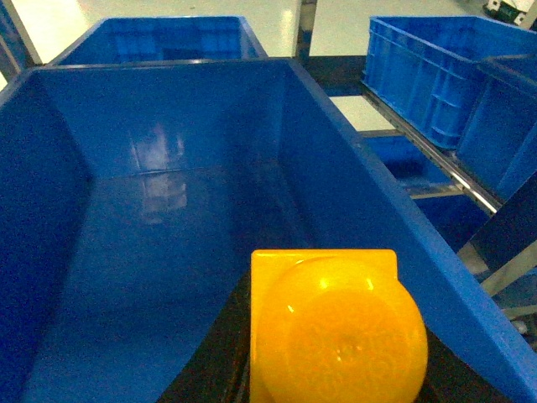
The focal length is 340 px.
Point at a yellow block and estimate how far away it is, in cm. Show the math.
Location: (336, 328)
Edge pixels: (251, 326), (424, 326)
Apparent span = 424 - 251 = 173 px
Actual span ≈ 3.3 cm
Depth = focal length × actual span / apparent span = 340 × 3.3 / 173 = 6.5 cm
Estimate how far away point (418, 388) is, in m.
0.061
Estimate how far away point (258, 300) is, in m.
0.071
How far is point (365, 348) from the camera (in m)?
0.062
